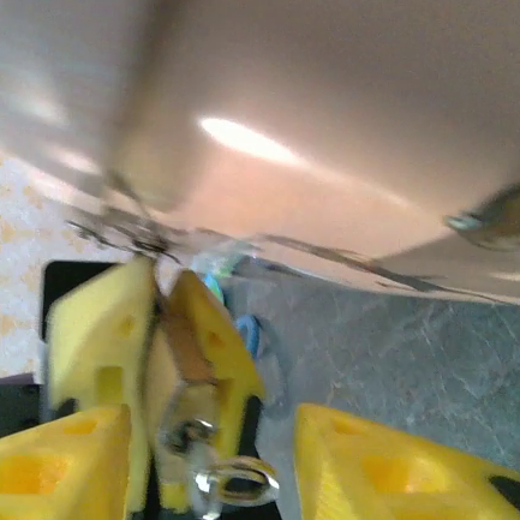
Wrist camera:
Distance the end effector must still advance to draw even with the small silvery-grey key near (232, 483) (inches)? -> 0.8 in
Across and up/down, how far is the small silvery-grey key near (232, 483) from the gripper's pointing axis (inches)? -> 0.2 in to the right; 1.7 in down
